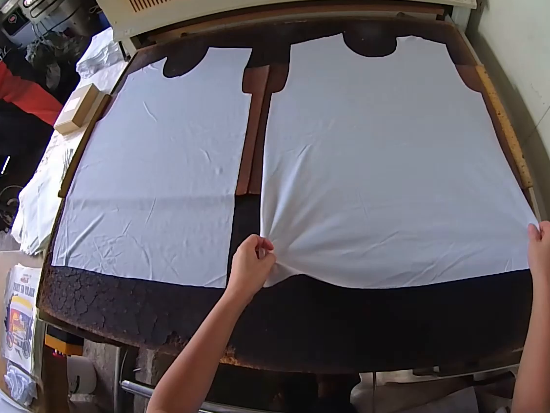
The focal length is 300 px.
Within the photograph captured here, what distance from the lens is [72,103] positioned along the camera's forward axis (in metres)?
1.322

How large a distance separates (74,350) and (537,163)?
1.399 meters

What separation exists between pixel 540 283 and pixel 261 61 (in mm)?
866

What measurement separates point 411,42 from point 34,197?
63.03 inches

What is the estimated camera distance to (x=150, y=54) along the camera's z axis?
984mm

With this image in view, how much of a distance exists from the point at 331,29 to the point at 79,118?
132.2 cm

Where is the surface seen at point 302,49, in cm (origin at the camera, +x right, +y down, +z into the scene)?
(7.5, -46.4, 80.1)

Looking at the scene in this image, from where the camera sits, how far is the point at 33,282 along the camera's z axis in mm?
848

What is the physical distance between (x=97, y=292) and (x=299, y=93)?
689mm

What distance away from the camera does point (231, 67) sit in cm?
82.3

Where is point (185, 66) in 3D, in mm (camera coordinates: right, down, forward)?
(-299, -454, 880)

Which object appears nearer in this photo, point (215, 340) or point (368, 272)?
point (215, 340)

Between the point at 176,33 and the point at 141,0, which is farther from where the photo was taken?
the point at 176,33

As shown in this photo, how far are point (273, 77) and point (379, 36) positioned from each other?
37.1cm

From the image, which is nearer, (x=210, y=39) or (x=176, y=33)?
(x=210, y=39)

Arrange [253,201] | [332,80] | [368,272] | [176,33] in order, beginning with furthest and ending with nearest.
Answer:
[176,33] > [332,80] > [253,201] > [368,272]

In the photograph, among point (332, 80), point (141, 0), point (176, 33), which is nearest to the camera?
point (332, 80)

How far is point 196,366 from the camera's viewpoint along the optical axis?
0.349 meters

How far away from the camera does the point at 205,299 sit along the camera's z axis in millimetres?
550

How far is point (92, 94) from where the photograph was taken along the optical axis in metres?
1.357

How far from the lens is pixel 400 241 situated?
1.653 feet

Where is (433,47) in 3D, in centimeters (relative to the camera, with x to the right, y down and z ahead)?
(47.4, -49.0, 73.0)

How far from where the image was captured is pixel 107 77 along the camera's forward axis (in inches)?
56.89
